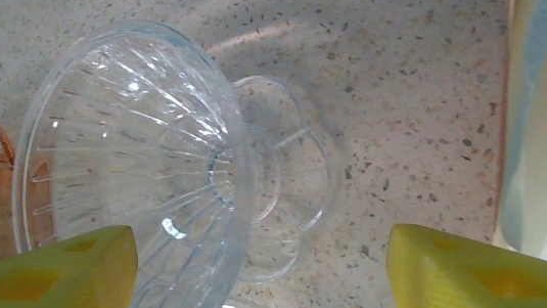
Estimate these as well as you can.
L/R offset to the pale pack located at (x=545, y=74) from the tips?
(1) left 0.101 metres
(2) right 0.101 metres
2
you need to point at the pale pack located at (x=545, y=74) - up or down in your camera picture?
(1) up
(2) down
1
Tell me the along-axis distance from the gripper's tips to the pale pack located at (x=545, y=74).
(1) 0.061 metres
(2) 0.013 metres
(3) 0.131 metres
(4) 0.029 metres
1
